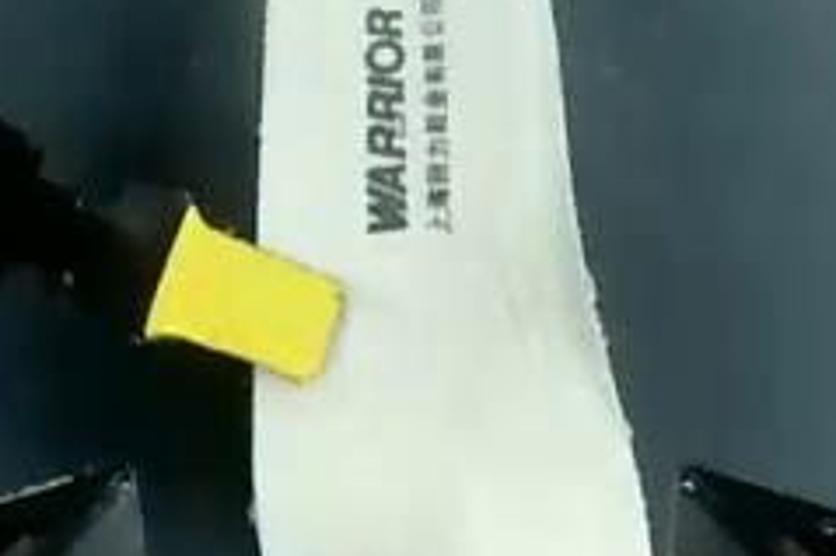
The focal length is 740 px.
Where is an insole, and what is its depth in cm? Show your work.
Pixel: (456, 547)
Edges: (255, 389), (595, 325)
Size in pixels = sqrt((595 - 255)^2 + (389 - 325)^2) = 346 px
True size ≈ 7.3 cm
Depth = focal length * true size / size in pixels = 740 * 7.3 / 346 = 15.6 cm
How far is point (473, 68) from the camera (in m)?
0.16
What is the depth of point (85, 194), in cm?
32.4
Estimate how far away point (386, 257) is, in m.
0.15
